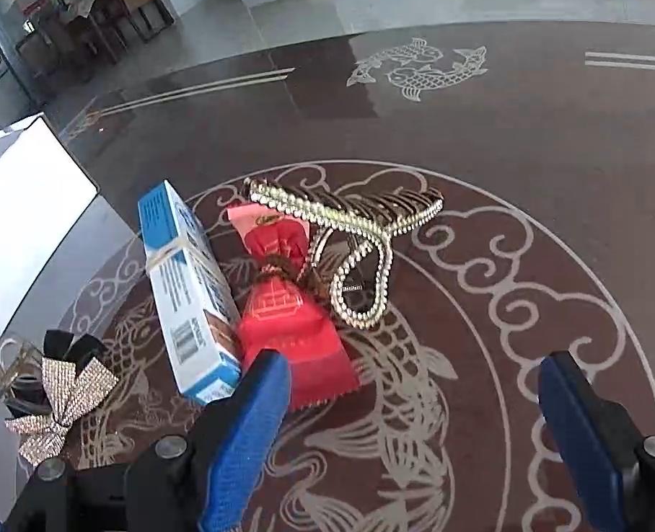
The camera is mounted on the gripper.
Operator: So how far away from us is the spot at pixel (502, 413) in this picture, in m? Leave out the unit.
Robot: 0.15
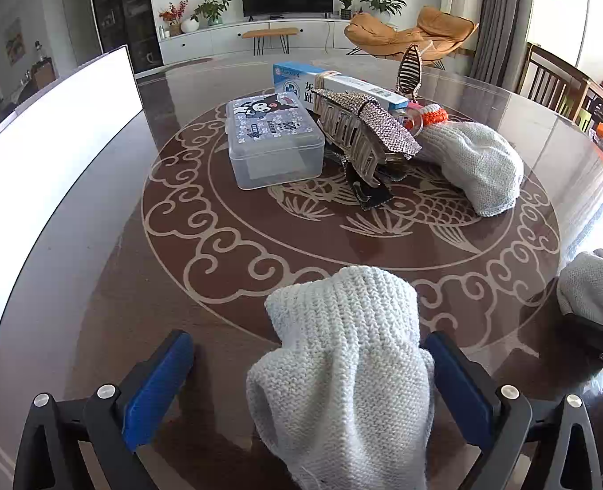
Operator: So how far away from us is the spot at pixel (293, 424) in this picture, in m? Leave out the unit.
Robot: 0.07
